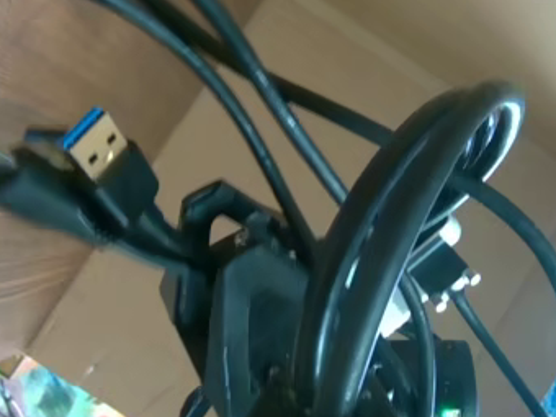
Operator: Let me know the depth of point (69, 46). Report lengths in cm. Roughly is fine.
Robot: About 52 centimeters
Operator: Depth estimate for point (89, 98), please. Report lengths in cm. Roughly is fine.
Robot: About 61 centimeters
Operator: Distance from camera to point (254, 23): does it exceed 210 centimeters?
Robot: No
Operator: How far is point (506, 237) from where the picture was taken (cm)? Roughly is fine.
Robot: About 88 centimeters
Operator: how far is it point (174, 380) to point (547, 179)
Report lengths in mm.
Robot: About 727 millimeters
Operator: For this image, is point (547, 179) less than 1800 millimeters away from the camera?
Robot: Yes
